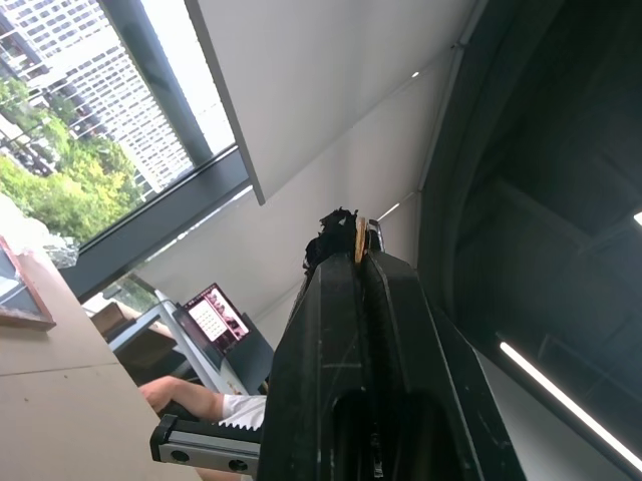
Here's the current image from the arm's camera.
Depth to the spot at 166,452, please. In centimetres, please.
11.7 cm
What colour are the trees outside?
The trees outside are green.
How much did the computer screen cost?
Can't tell from the photo
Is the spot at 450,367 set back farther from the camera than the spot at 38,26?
no
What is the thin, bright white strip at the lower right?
A ceiling light
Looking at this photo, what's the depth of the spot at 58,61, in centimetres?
132.2 cm
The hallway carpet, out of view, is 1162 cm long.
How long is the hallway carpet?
1162 cm
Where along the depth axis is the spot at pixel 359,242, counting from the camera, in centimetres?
9.9 cm
